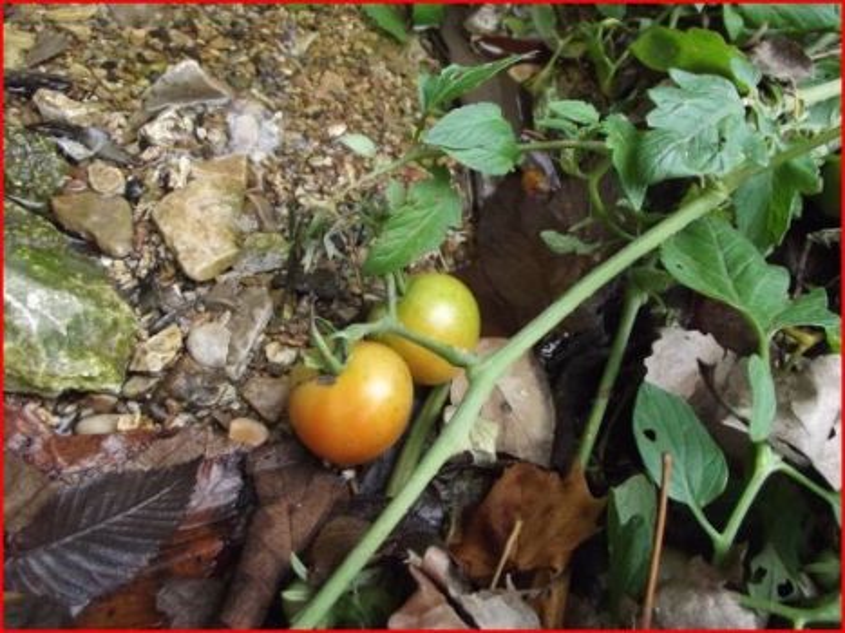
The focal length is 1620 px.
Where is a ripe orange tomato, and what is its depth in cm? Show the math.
Location: (353, 406)
Opposite edges: (304, 444), (406, 368)
Apparent span = sqrt((406 - 304)^2 + (444 - 368)^2) = 127 px
True span: about 3.2 cm
Distance from the camera = focal length * true span / apparent span = 1620 * 3.2 / 127 = 40.8 cm
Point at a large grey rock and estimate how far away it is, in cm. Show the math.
Location: (201, 225)
Opposite edges: (198, 281), (207, 178)
Apparent span = sqrt((207 - 198)^2 + (281 - 178)^2) = 103 px
True span: about 2.9 cm
Distance from the camera = focal length * true span / apparent span = 1620 * 2.9 / 103 = 45.6 cm
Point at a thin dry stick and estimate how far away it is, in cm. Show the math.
Location: (507, 552)
Opposite edges: (491, 588), (522, 519)
Apparent span = sqrt((522 - 491)^2 + (588 - 519)^2) = 76 px
True span: about 1.9 cm
Distance from the camera = focal length * true span / apparent span = 1620 * 1.9 / 76 = 40.5 cm
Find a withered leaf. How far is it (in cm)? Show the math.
Location: (98, 534)
Opposite edges: (9, 586), (194, 478)
Apparent span = sqrt((194 - 9)^2 + (586 - 478)^2) = 214 px
True span: about 5.3 cm
Distance from the camera = focal length * true span / apparent span = 1620 * 5.3 / 214 = 40.1 cm
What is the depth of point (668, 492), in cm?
39.7
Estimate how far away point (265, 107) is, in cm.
48.0
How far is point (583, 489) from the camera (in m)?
0.414
